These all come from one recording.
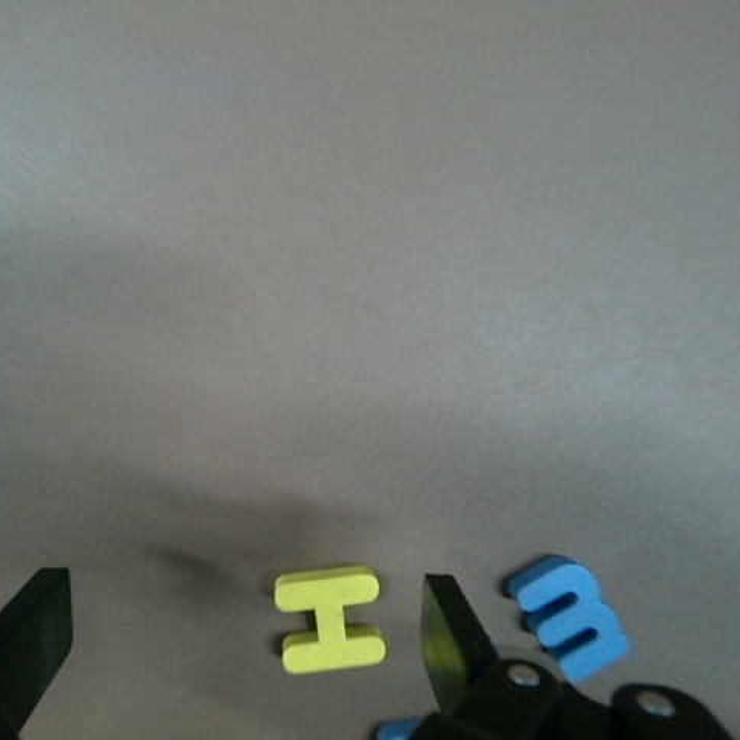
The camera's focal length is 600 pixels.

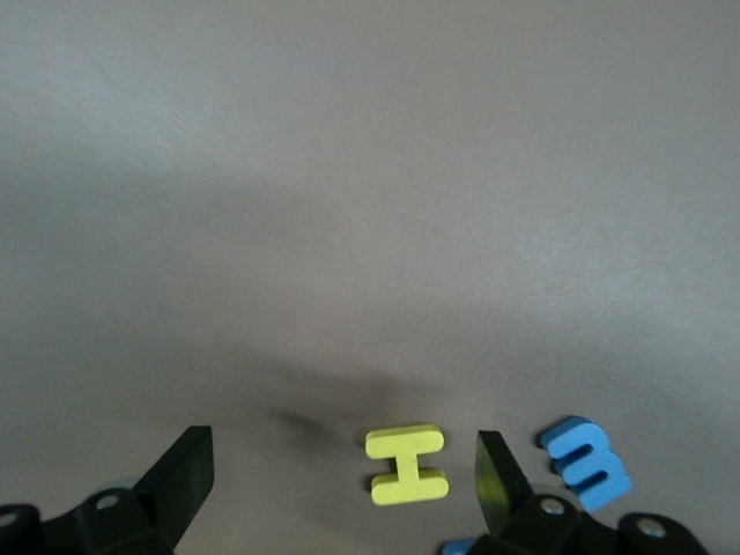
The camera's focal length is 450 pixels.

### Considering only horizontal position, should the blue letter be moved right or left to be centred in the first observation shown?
left

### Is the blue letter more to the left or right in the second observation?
right

